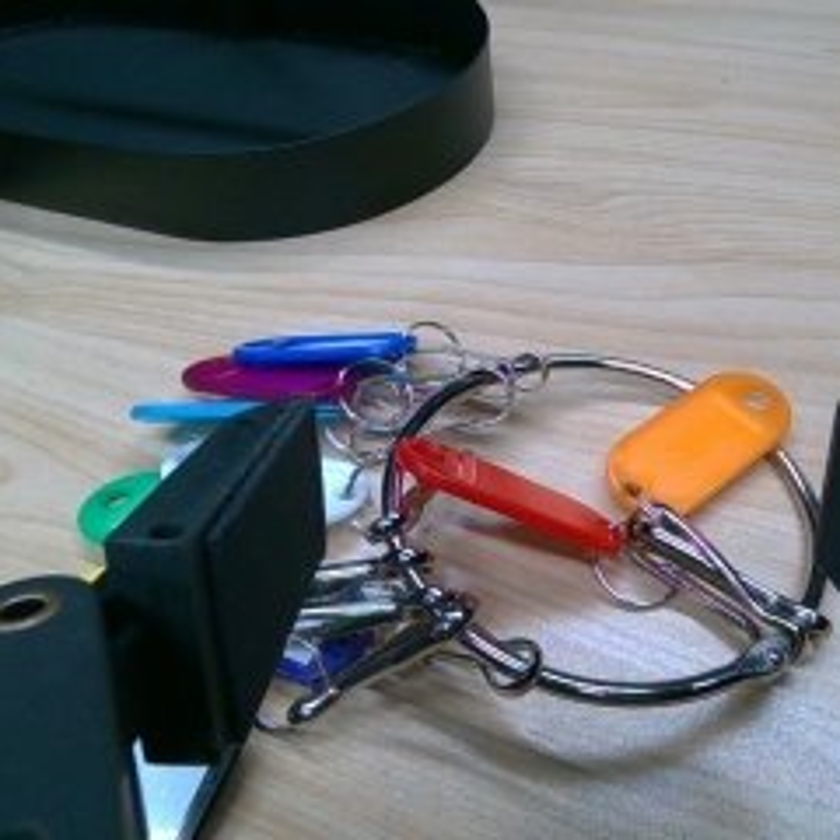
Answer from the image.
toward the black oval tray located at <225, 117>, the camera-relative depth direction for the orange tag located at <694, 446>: farther
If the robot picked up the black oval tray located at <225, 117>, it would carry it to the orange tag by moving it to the right in the frame.
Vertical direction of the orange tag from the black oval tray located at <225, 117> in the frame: down
